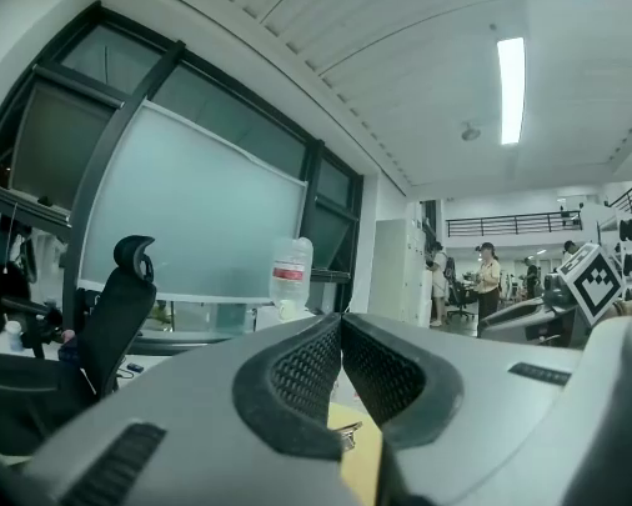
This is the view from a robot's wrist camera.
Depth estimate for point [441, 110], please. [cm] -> 137.5 cm
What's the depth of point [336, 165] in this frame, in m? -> 2.316 m
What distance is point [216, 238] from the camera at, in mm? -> 1355 mm
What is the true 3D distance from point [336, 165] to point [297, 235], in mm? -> 1175 mm
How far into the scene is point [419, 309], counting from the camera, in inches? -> 95.4 in
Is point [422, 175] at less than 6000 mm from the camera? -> Yep
